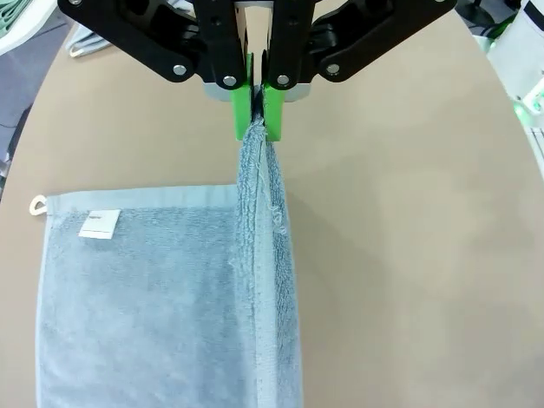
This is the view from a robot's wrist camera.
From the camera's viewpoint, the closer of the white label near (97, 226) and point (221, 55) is point (221, 55).
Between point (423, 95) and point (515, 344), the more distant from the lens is point (423, 95).
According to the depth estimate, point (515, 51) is 14.8 in from the camera.
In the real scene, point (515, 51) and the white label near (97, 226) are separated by 25.6 in, point to point.
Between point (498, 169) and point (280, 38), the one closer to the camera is point (280, 38).
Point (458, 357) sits 7.5 in from the camera.
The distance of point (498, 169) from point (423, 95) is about 4.2 in.
